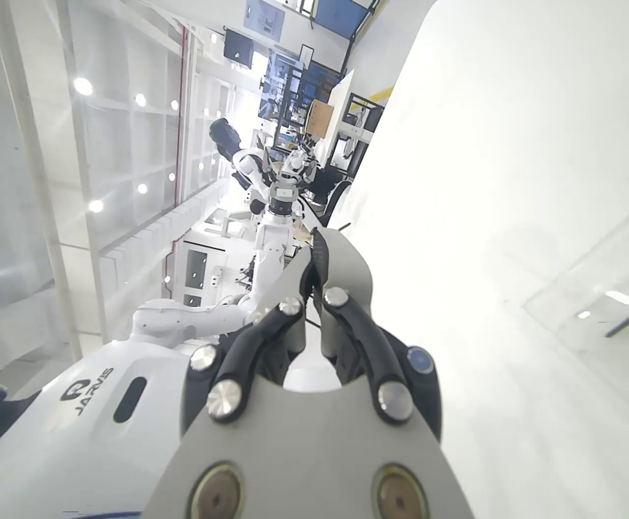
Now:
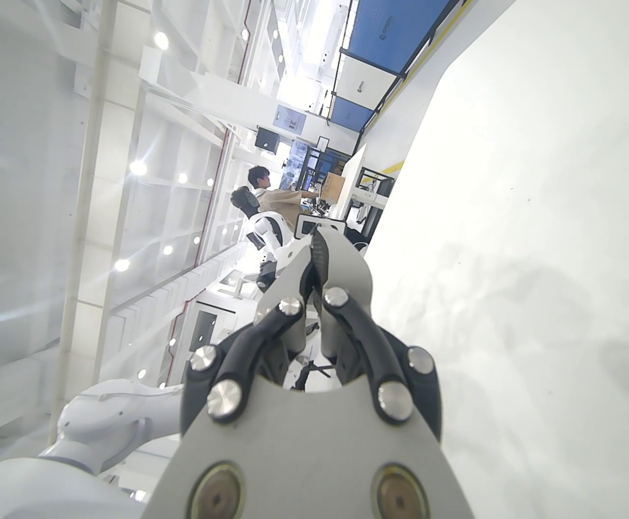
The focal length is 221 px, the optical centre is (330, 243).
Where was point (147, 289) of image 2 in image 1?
[130, 229]
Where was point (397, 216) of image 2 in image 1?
[374, 165]
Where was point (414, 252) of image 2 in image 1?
[384, 198]
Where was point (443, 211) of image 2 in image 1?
[407, 167]
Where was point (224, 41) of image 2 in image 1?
out of view
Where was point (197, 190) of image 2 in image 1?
[161, 115]
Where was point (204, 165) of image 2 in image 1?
[164, 81]
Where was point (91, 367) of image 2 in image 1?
[95, 301]
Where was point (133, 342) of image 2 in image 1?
[130, 278]
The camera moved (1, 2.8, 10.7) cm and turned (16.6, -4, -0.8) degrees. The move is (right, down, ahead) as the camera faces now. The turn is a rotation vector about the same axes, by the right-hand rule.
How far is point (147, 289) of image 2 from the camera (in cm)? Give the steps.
Same point in image 1: (130, 229)
Lens distortion: small
With the camera's turn undone = (130, 229) rotated by (-16.6, 4, 0.8) degrees = (152, 290)
Disparity in x = 152 - 147 = 5 px, too small to triangulate
Depth by eye: about 402.9 cm
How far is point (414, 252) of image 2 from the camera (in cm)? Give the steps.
Same point in image 1: (384, 198)
Lens distortion: small
With the camera's turn undone = (384, 198) rotated by (-16.6, 4, 0.8) degrees = (400, 263)
Disparity in x = 400 - 414 = -14 px
Pixels from centre = 400 - 330 = 70 px
Depth = (focal length * move right - pixels from centre * move ahead) / disparity = (221 * 1 - 70 * 10.7) / (-14) = (221 - 749) / (-14) = -528 / (-14) = 37.7 cm
